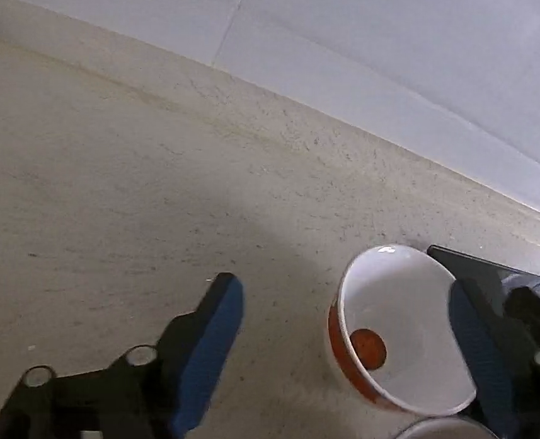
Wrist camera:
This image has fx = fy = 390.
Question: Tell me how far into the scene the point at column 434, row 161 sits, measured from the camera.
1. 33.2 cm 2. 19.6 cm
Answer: 1

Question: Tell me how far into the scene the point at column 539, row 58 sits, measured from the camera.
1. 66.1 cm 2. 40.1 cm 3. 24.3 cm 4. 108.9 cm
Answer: 3

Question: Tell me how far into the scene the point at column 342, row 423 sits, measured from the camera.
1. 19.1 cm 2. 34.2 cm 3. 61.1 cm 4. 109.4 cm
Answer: 1

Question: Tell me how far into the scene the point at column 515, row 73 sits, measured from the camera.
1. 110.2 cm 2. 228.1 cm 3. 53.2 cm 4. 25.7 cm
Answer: 4

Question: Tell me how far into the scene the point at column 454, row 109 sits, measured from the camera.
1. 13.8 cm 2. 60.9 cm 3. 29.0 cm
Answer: 3

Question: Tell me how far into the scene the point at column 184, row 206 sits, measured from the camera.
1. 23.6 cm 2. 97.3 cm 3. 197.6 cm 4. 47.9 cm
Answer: 1

